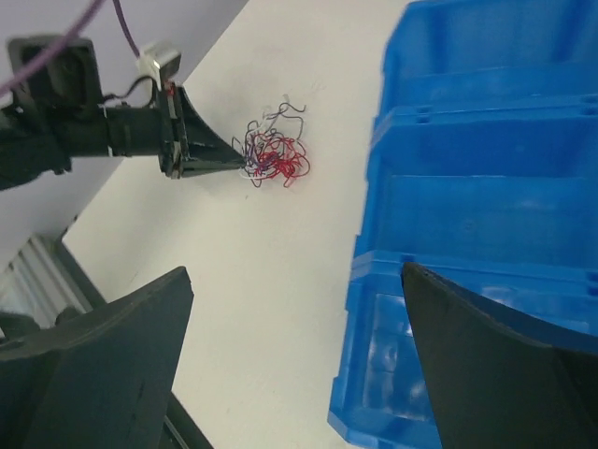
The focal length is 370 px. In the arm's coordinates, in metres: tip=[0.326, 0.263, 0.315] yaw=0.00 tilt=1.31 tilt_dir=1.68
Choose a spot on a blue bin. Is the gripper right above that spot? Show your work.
Blue bin: pixel (482, 164)
Going straight down, the gripper lands at: (398, 343)
Error right in the image: about 0.115 m
Error up in the image: about 0.182 m
Image right, in the arm's axes = (cos(yaw), sin(yaw)) = (cos(0.00), sin(0.00)) = (1.000, 0.000)
Image up, in the arm's axes = (-sin(yaw), cos(yaw)) = (0.000, 1.000)
Move = error right * image right + error up * image up = 0.115 * (1.000, 0.000) + 0.182 * (0.000, 1.000) = (0.115, 0.182) m
Goal = tip + move = (0.326, 0.263) + (0.115, 0.182) = (0.441, 0.445) m
Length of the move = sqrt(0.115^2 + 0.182^2) = 0.215 m
Lined up (within 0.02 m)? 0.215 >= 0.02, so no
